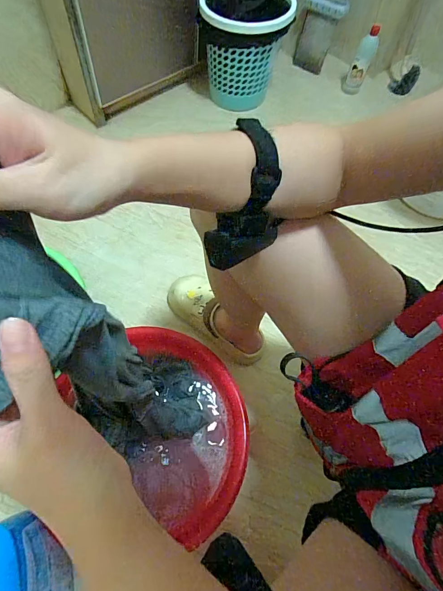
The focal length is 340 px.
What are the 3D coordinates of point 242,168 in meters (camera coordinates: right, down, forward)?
(0.015, -0.098, 0.262)

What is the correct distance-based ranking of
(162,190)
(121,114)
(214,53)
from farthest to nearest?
(121,114) > (214,53) > (162,190)

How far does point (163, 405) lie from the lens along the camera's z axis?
2.050 ft

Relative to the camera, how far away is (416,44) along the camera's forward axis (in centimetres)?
118.9

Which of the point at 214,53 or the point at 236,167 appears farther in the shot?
the point at 214,53

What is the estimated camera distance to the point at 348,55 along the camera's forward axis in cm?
119.3

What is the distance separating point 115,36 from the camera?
99.6cm

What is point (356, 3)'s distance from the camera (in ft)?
3.479

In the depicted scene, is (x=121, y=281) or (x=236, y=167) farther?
(x=121, y=281)

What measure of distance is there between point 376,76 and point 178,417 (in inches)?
52.52

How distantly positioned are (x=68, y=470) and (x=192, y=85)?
47.84 inches

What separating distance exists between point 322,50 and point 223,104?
405 millimetres

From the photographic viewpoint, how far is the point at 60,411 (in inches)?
6.44

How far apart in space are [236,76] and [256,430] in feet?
3.173

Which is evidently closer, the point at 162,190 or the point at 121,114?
the point at 162,190

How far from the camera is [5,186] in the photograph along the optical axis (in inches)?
6.14

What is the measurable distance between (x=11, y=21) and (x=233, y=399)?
106.6 cm

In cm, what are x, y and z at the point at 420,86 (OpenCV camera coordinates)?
(68.6, -72.5, 121.7)

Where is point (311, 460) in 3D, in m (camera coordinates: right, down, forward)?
(0.171, 0.323, 0.685)

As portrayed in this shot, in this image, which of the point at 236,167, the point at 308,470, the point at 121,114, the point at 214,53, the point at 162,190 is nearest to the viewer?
the point at 162,190

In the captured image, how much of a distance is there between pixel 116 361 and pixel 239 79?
893mm

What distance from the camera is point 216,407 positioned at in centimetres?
63.3

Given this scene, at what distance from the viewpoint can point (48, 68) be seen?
3.153 feet
